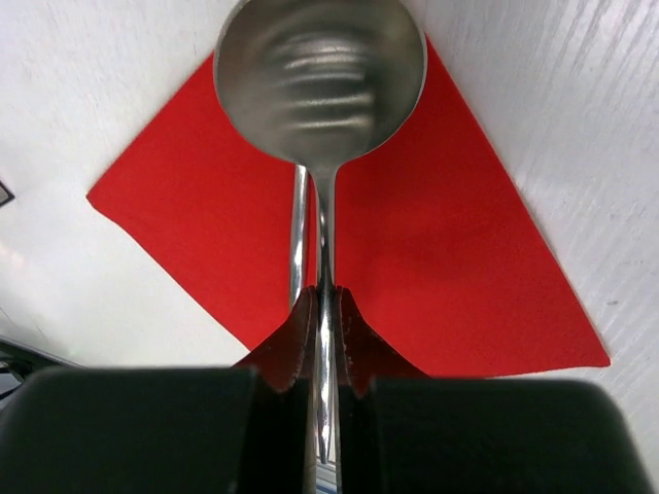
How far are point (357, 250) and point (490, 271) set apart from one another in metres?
0.058

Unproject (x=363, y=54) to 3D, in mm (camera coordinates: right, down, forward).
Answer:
(8, -45, 90)

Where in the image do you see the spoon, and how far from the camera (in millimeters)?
(319, 77), 93 millimeters

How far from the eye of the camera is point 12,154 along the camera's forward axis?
0.761ft

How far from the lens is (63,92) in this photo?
188 millimetres

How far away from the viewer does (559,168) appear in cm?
13.5

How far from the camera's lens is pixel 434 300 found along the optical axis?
190 millimetres

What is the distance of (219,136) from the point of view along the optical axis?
0.173m

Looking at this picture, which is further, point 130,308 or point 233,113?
point 130,308

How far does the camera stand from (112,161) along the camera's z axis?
0.206 meters

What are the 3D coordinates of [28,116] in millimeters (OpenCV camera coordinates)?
(-158, -71, 207)

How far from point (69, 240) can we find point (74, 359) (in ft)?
0.686

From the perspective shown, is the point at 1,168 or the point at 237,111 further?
the point at 1,168

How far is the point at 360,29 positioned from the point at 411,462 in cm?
8.6

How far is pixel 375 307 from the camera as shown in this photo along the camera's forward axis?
20.7 cm

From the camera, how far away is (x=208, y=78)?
6.21 inches

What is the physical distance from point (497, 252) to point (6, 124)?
26.0 cm

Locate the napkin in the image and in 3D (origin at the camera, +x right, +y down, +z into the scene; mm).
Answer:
(453, 268), at (53, 7, 174)

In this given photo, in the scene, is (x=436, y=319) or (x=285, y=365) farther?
(x=436, y=319)
